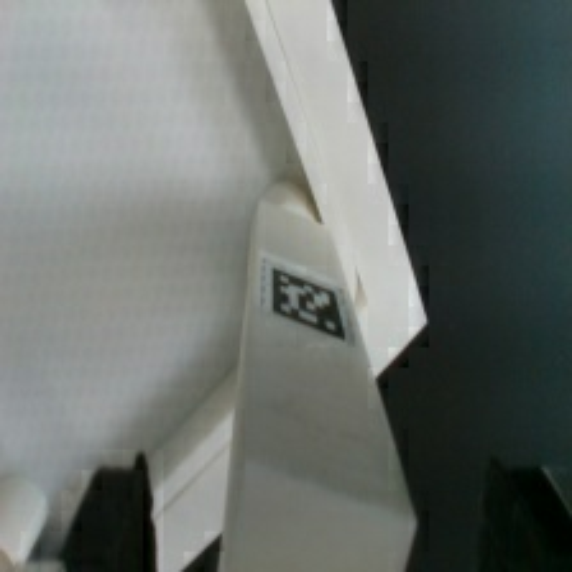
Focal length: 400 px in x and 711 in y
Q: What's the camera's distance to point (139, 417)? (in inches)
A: 8.2
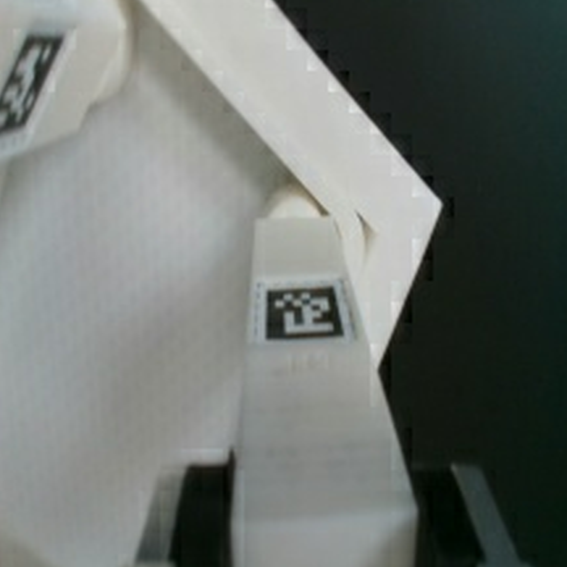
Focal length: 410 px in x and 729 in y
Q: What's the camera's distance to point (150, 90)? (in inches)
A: 7.6
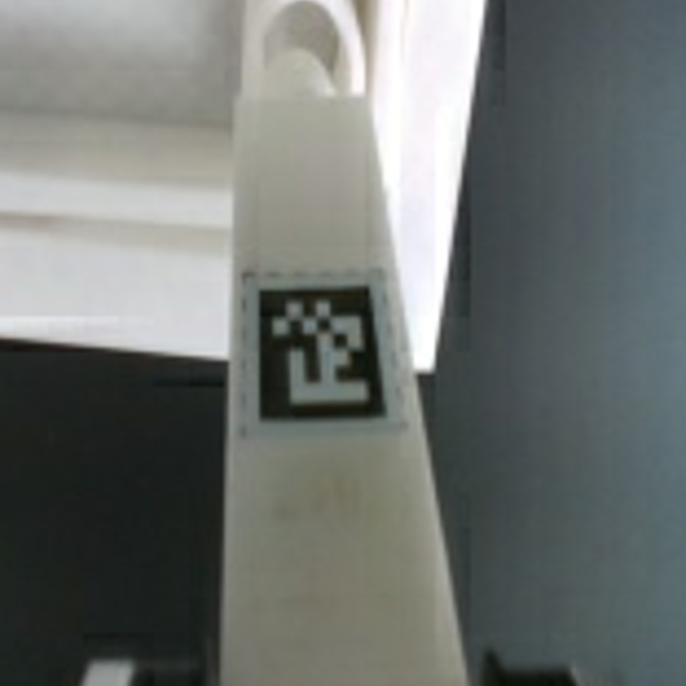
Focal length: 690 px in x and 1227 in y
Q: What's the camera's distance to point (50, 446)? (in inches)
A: 9.8
